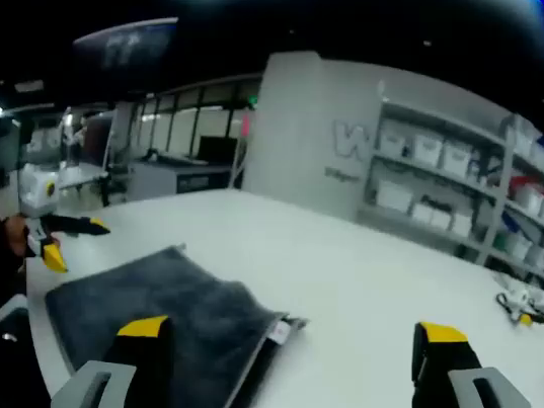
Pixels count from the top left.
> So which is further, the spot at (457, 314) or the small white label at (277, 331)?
The spot at (457, 314), it's more distant.
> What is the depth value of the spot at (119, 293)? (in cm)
25.6 centimetres or so.
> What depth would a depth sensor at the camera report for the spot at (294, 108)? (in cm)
Around 276.2 centimetres.
